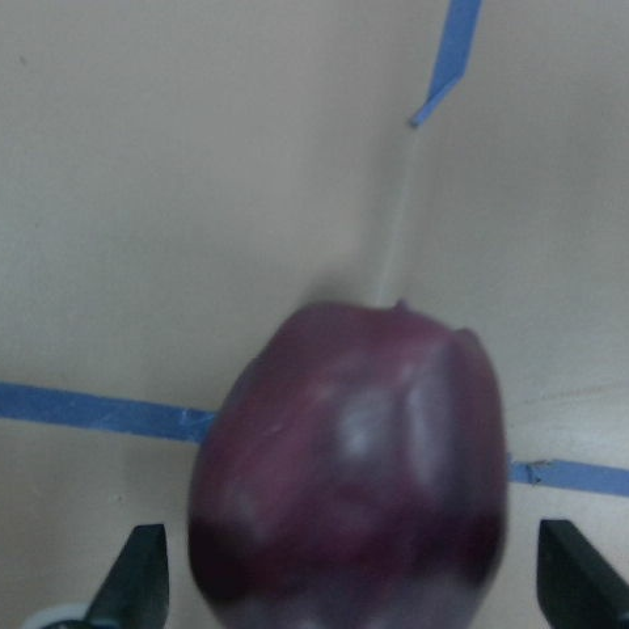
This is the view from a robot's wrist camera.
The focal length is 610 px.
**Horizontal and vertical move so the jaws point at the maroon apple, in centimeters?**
Move 0.1 cm to the left and 1.5 cm up to align with the maroon apple.

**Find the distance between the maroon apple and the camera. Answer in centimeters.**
Its depth is about 15.0 cm.

